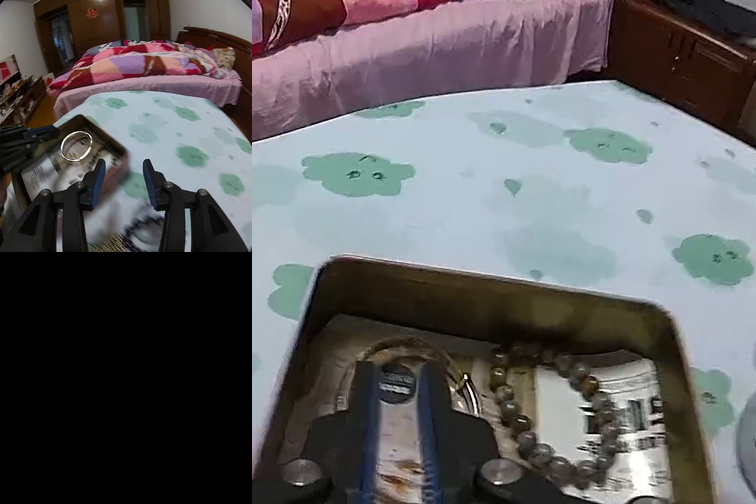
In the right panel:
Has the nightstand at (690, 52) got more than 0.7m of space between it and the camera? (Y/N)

Y.

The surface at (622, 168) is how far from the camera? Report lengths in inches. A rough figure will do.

Around 13in.

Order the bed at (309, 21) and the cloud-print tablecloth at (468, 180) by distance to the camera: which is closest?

The cloud-print tablecloth.

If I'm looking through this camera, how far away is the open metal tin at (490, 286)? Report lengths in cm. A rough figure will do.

Around 19cm.

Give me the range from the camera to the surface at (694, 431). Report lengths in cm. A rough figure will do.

Around 16cm.

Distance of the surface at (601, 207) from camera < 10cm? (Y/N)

N.

